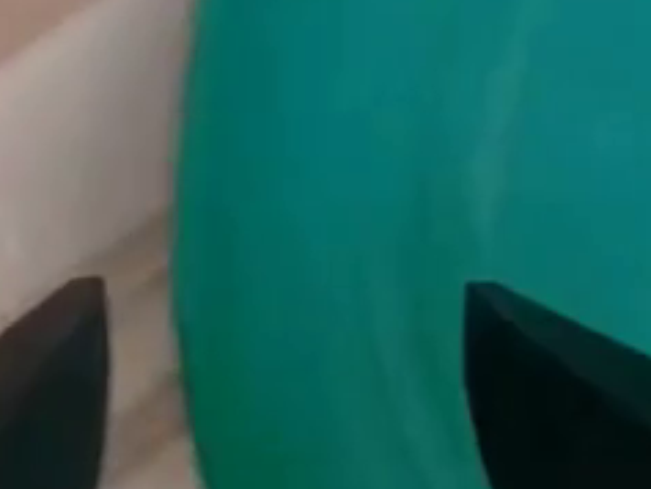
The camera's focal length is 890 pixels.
What's the distance to the point at x=89, y=394 from the camera position?
9.0 centimetres

Please tell me the depth of the point at x=350, y=141 as seen from the camera.
13.3 centimetres

How far does the point at x=336, y=174 lie from the point of view of this shot?
13.2 centimetres

What's the camera's distance to the point at x=61, y=127?
13.0 centimetres

At what distance from the camera does the point at x=385, y=215 appear?
13.5 centimetres

Can you tell how far the point at x=328, y=336 is from the camera?
13.3 centimetres

From where this photo was taken, how far away is the point at x=591, y=284?
14.6 centimetres

How far is the point at x=328, y=336 to the point at x=336, y=174?
2.4 centimetres

